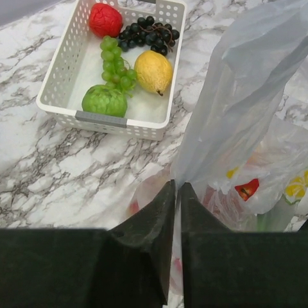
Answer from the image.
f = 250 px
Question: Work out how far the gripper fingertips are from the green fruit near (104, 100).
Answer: Around 315mm

